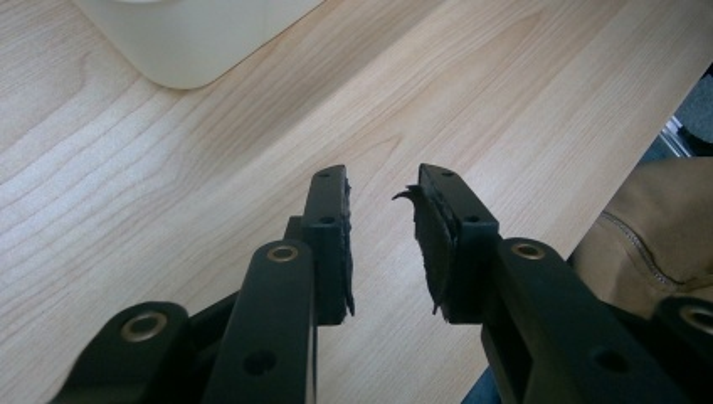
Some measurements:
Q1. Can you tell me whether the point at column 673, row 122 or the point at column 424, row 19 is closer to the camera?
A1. The point at column 424, row 19, by the look of it.

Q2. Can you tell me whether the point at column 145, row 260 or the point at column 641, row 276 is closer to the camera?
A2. The point at column 145, row 260, by the look of it.

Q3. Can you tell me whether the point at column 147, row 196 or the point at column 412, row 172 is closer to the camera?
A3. The point at column 147, row 196, by the look of it.

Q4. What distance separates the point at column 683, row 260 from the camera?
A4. Roughly 25.0 cm from the viewpoint.

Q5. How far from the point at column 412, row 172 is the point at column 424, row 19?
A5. About 10.0 cm.

